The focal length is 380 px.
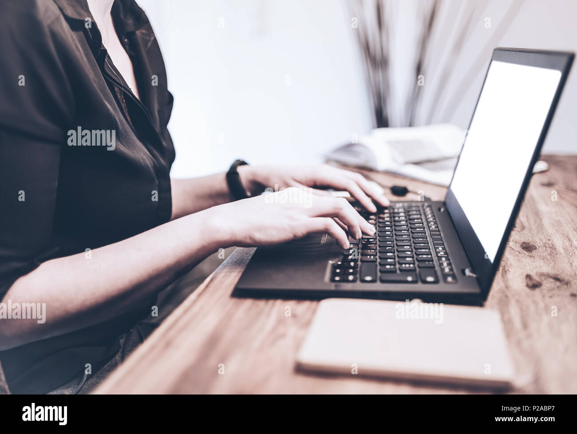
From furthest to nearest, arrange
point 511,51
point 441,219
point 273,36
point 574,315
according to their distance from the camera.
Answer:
point 273,36 > point 441,219 > point 511,51 > point 574,315

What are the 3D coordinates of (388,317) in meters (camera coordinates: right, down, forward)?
(0.10, 0.10, 0.37)

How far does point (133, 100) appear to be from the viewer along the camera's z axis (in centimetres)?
63

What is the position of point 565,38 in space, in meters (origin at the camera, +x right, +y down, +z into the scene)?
(0.91, -0.58, 1.25)

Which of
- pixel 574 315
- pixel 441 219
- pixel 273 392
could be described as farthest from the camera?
pixel 441 219

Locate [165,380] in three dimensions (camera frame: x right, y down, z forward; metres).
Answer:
(-0.10, 0.14, 0.32)

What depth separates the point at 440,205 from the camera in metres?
0.66

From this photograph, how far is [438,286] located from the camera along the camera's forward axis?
15.6 inches

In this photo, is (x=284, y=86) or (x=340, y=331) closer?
(x=340, y=331)

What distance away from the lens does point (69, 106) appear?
48cm

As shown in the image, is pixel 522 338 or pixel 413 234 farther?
pixel 413 234

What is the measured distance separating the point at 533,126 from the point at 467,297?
0.59ft

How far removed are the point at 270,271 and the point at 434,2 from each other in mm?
1129

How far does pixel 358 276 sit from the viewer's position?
1.42 ft

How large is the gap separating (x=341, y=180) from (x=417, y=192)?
0.23 m

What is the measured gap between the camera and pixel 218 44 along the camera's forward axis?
1530 mm

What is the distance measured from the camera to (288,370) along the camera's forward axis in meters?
0.32

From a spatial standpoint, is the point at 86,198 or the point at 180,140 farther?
the point at 180,140

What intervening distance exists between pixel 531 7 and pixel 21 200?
1517 mm

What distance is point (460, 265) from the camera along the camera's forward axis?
1.43 feet

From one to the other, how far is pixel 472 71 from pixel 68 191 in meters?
1.36

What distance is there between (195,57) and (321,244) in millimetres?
1291

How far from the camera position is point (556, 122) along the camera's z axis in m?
1.34
